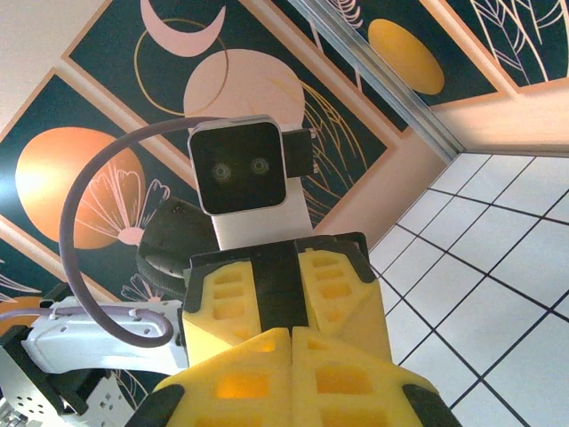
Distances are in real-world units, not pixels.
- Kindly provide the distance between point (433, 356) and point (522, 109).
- 14.9 inches
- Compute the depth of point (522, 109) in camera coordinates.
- 20.2 inches
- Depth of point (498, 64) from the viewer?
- 18.7 inches
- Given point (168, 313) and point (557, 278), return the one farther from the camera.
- Point (557, 278)
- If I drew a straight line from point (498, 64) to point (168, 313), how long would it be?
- 20.4 inches
